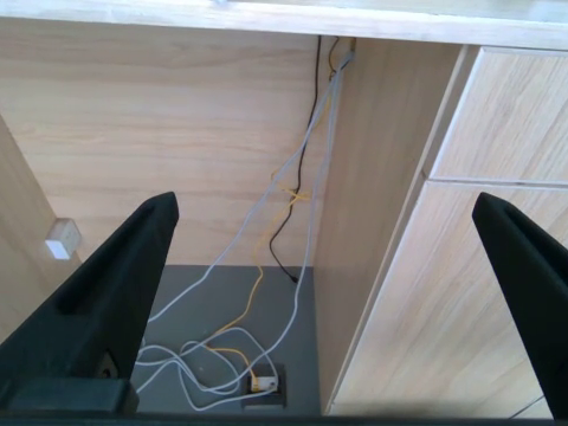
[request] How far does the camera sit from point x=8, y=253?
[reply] It's roughly 0.956 m from the lens.
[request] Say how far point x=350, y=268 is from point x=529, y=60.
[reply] 0.446 m
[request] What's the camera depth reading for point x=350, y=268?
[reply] Maybe 0.679 m.
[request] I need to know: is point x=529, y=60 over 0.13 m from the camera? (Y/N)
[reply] Y
